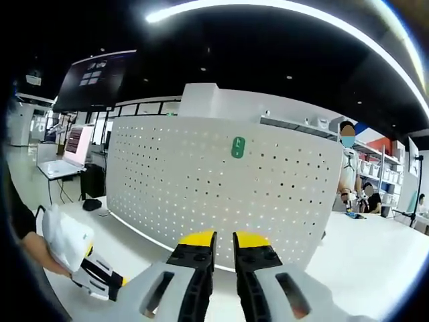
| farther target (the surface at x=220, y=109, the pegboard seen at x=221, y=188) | The surface at x=220, y=109. |
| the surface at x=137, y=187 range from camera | 0.363 m. |
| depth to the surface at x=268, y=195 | 0.280 m. |
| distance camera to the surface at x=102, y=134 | 4.017 m. |
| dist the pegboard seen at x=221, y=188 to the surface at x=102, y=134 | 6.078 m. |
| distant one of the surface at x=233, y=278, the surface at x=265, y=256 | The surface at x=233, y=278. |
